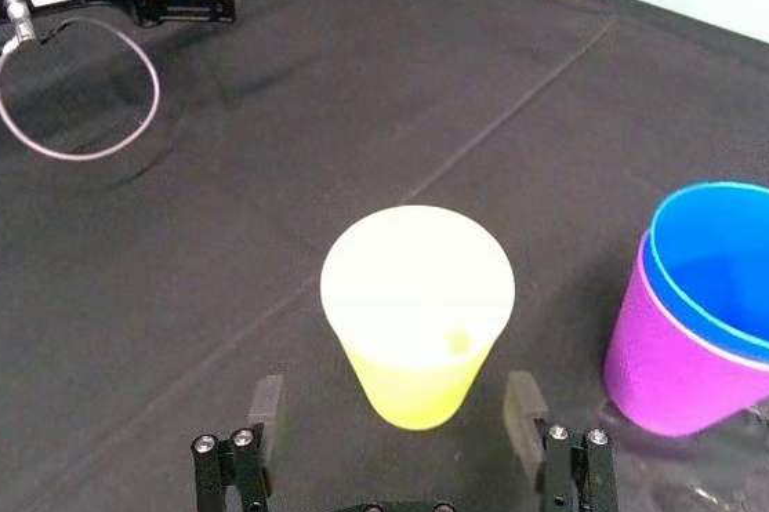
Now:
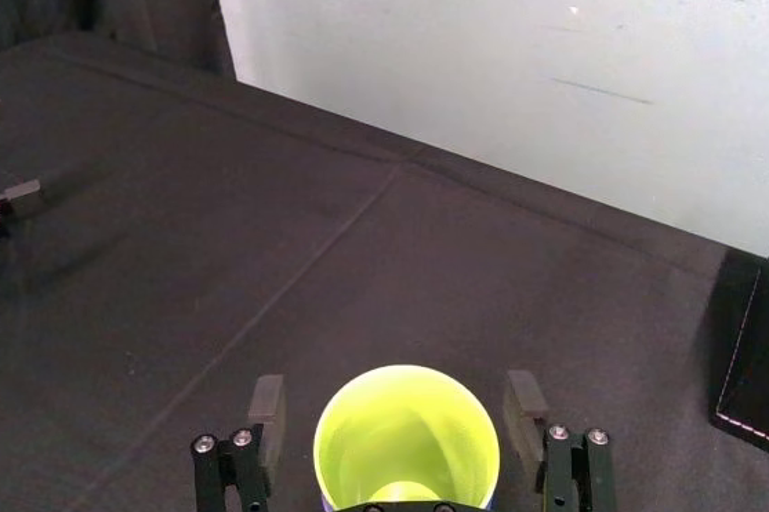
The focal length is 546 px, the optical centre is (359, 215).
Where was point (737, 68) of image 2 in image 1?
out of view
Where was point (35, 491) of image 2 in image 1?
[254, 276]
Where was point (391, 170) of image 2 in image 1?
[603, 23]
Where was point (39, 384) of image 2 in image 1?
[245, 184]
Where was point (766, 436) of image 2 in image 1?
out of view
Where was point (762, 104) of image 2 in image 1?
out of view
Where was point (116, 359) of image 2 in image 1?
[320, 171]
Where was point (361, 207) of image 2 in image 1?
[572, 56]
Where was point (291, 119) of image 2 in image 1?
out of view
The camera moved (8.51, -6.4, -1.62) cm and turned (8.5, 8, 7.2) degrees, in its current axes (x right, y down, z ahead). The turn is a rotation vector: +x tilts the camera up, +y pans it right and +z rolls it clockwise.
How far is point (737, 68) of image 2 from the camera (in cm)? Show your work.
In image 1: out of view, so can't triangulate
Depth by eye ≈ 54.9 cm
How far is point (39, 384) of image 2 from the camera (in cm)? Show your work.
In image 1: (245, 184)
Lens distortion: small
Corrected for the turn = (245, 184) rotated by (-8.5, -8, -7.2) degrees = (164, 286)
Shift in x = 164 − 39 = 125 px
Pixels from centre = 164 − 359 = -195 px
Depth = (focal length × move right − pixels from centre × move ahead) / shift = (546 × 8.51 − (-195) × (-1.62)) / 125 = (4646.46 − 315.9) / 125 = 4330.56 / 125 = 34.6 cm
